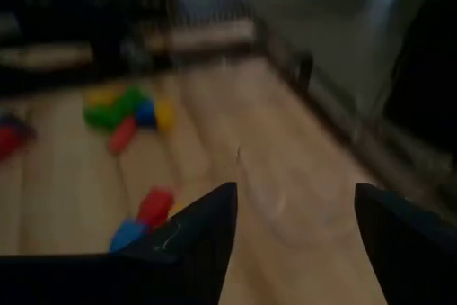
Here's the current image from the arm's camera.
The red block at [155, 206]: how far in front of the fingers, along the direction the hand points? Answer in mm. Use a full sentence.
Ignoring sideways offset, the red block at [155, 206] is ahead of the fingertips along the gripper's axis by 249 mm.

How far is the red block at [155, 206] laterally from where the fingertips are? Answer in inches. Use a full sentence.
The left-right offset of the red block at [155, 206] with respect to the end effector is 6.7 in left.

